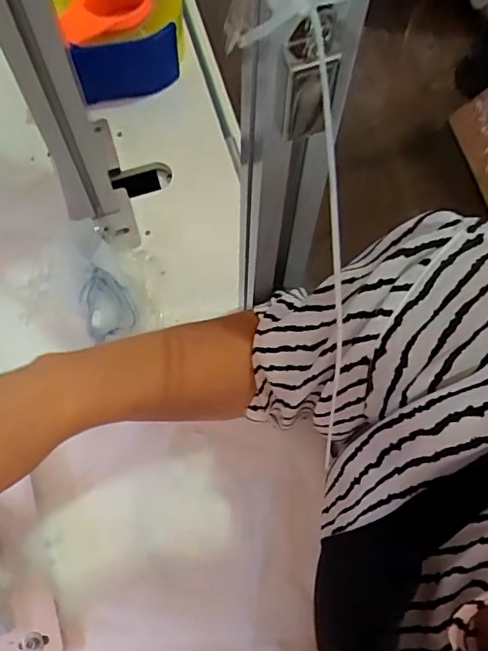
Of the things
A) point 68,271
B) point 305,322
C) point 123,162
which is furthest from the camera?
point 123,162

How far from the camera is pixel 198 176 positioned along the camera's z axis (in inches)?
23.53

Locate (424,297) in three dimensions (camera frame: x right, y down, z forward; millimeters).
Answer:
(82, -9, 249)

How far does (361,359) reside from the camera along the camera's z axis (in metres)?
0.275

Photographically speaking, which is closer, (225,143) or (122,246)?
(122,246)

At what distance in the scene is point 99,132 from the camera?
23.10 inches

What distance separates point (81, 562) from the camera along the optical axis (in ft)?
1.323

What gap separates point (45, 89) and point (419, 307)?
32.9 cm

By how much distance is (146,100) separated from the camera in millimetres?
616

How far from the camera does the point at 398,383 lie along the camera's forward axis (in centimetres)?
26.5

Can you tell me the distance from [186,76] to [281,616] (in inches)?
22.50

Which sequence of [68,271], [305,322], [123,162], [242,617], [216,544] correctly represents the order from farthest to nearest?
[123,162] > [68,271] > [216,544] > [242,617] > [305,322]

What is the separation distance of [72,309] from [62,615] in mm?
290

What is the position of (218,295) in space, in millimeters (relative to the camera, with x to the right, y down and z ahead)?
(-28, -24, 526)

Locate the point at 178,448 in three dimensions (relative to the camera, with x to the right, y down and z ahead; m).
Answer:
(-0.061, 0.114, 0.445)

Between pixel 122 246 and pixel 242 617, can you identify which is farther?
pixel 122 246

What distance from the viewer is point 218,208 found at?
1.927 feet

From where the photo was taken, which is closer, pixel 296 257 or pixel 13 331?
pixel 13 331

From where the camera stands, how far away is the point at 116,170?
0.579 metres

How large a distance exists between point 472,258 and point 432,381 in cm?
5.4

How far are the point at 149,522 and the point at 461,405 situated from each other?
0.301m

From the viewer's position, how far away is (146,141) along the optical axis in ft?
1.940

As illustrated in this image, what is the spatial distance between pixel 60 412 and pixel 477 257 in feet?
0.738
